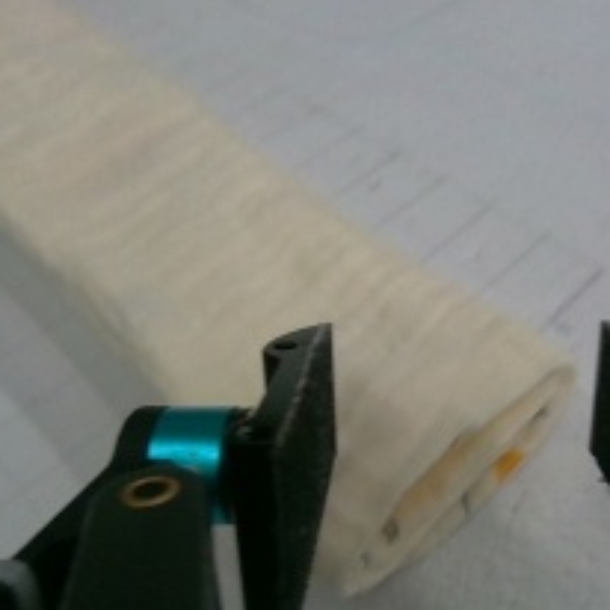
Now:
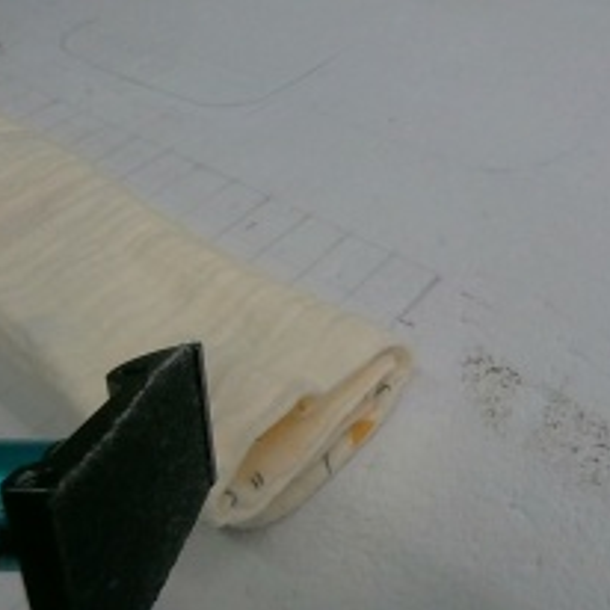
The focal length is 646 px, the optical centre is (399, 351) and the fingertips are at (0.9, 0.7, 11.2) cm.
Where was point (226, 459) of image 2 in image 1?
[366, 517]
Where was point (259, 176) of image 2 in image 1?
[383, 126]
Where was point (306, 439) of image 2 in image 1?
[450, 480]
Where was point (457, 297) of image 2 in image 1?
out of view
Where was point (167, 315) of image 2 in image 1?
[285, 301]
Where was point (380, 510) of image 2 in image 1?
[526, 570]
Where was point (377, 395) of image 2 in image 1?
[532, 422]
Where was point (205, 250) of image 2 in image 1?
[330, 219]
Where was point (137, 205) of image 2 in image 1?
[250, 155]
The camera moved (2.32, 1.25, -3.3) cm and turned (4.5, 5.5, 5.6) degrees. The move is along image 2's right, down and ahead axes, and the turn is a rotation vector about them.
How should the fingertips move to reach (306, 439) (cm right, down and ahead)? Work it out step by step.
Match in image 1: (450, 480)
Lens distortion: small
Without the rotation = (450, 480) rotated by (-4.5, -5.5, -5.6) degrees = (403, 530)
Disparity in x = 403 - 306 = 97 px
Pixels from centre = 403 - 399 = 4 px
Depth = (focal length * move right - pixels from centre * move ahead) / disparity = (646 * 2.32 - 4 * (-3.3)) / 97 = (1498.72 - (-13.2)) / 97 = 1511.92 / 97 = 15.6 cm
Right of the camera = (x - centre x) * depth / focal length = (306 - 399) * 15.6 / 646 = -2.2 cm
Down from the camera = (y - centre y) * depth / focal length = (439 - 351) * 15.6 / 646 = 2.1 cm
From the fingertips = (right, down, depth) - fingertips = (-2.2, 2.1, 15.6) - (0.9, 0.7, 11.2) = (-3.1, 1.4, 4.4) cm
Would the fingertips close on that exact spot? no
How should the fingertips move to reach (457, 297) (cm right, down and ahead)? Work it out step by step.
Match in image 1: out of view, so can't triangulate
Estimated depth ~ 21.0 cm
Right of the camera = (x - centre x) * depth / focal length = (457 - 399) * 21.0 / 646 = 1.9 cm
Down from the camera = (y - centre y) * depth / focal length = (297 - 351) * 21.0 / 646 = -1.8 cm
From the fingertips = (right, down, depth) - fingertips = (1.9, -1.8, 21.0) - (0.9, 0.7, 11.2) = (1.0, -2.5, 9.8) cm
Would the fingertips close on that exact spot? no
